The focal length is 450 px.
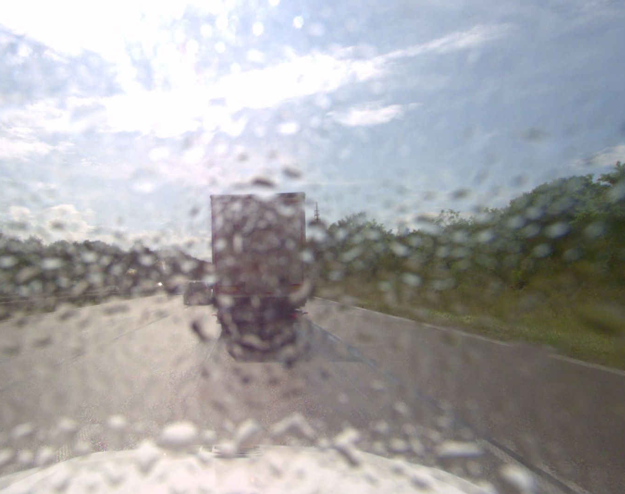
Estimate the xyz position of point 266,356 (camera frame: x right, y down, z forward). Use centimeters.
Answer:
(-96, 213, 877)

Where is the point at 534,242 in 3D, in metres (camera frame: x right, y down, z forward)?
(10.93, -0.15, 26.18)

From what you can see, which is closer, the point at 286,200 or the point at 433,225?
the point at 286,200

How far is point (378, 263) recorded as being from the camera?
50871 millimetres

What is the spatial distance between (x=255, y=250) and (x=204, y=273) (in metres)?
1.50

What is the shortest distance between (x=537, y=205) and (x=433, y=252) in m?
13.4

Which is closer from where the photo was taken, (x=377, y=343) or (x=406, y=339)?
(x=377, y=343)

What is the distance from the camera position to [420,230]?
4551 cm

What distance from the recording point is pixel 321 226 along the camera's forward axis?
1204cm

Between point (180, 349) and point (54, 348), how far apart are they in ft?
10.2

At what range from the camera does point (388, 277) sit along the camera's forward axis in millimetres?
46771

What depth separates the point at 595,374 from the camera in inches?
296

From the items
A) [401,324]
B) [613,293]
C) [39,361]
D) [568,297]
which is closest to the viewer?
[39,361]

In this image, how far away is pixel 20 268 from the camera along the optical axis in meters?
67.8

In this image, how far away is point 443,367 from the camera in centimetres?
804

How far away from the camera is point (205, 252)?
11969 mm

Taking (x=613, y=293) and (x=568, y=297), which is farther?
(x=568, y=297)

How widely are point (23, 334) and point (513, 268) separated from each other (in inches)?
963

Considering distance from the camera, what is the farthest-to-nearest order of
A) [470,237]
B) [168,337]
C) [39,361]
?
[470,237]
[168,337]
[39,361]

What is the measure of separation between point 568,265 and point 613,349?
1509 cm

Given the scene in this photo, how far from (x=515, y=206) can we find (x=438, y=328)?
54.8 ft

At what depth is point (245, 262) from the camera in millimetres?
12240

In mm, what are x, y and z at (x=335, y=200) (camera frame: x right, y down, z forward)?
(451, -1162, 12090)
